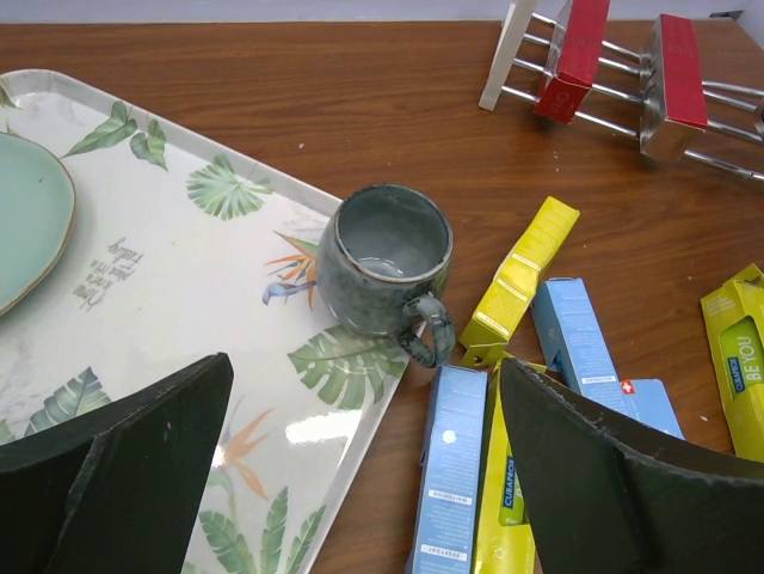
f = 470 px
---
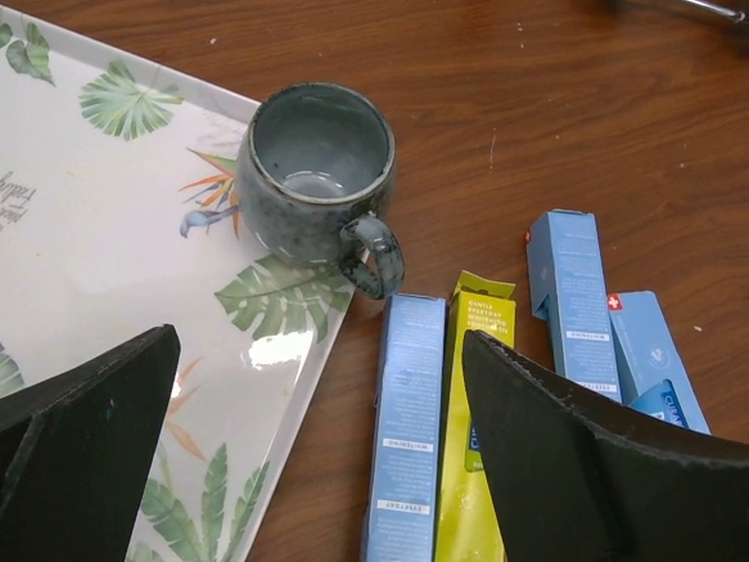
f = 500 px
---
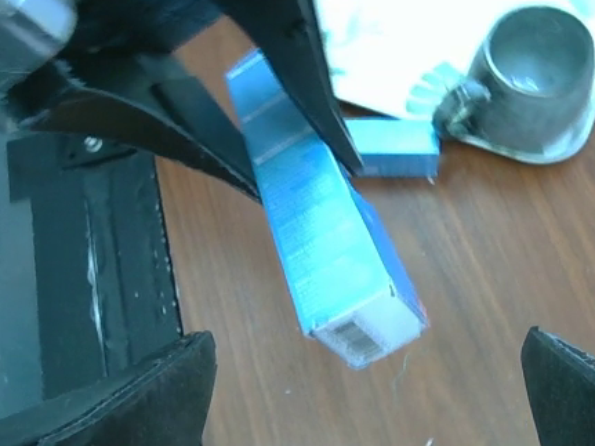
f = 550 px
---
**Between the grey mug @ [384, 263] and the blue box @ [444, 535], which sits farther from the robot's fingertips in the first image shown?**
the grey mug

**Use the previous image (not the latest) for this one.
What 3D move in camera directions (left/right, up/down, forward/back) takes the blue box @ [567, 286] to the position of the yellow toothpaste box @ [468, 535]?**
left: 7.6 centimetres, down: 12.4 centimetres, back: 5.8 centimetres

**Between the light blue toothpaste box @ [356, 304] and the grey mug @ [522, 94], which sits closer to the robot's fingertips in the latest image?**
the light blue toothpaste box

